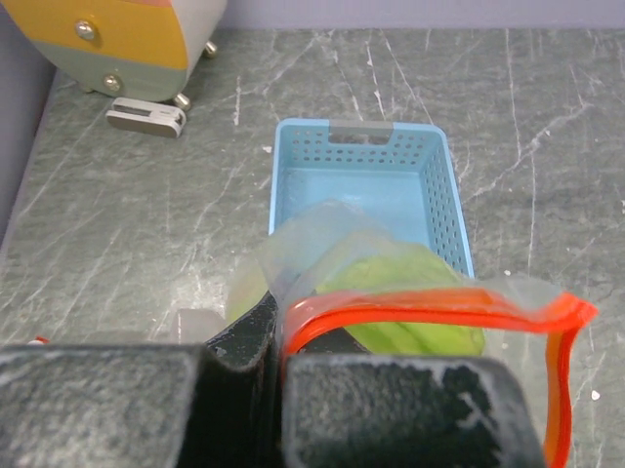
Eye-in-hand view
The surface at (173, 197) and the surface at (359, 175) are 25.3 cm apart.
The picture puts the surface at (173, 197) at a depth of 50.6 cm.
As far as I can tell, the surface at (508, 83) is 63.8 cm from the camera.
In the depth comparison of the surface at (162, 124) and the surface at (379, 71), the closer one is the surface at (162, 124).
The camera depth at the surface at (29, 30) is 47.7 cm.
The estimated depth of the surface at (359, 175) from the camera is 53.0 cm.
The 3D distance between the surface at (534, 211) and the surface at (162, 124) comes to 53.0 cm.
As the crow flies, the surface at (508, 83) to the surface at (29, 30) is 70.5 cm.
